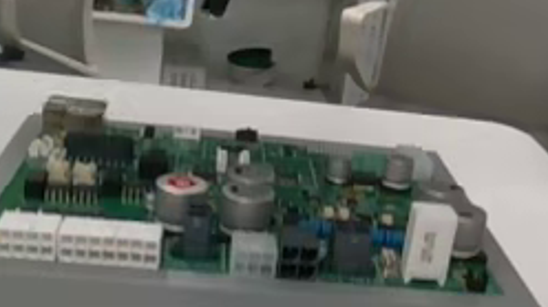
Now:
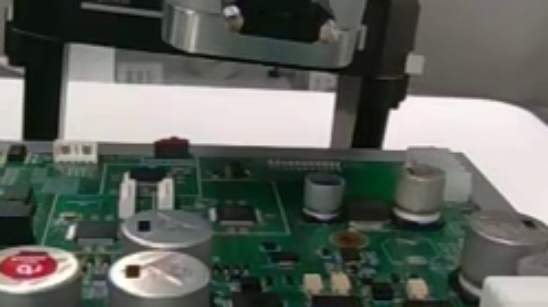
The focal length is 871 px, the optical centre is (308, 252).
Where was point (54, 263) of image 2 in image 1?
[194, 183]
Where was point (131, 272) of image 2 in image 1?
[233, 189]
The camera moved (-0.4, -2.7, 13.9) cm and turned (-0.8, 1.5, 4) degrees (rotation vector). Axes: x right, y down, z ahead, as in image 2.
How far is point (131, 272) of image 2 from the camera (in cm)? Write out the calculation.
Same point in image 1: (233, 189)
Lens distortion: small
With the camera's turn undone = (233, 189) rotated by (0.8, -1.5, -4) degrees = (205, 183)
Parallax in y = 183 − 272 = -89 px
Pixels from centre = 183 − 252 = -69 px
Depth = (focal length × move down − pixels from centre × move ahead) ÷ parallax = (871 × (-2.7) − (-69) × 13.9) ÷ (-89) = (-2351.7 − (-959.1)) ÷ (-89) = -1392.6 ÷ (-89) = 15.6 cm
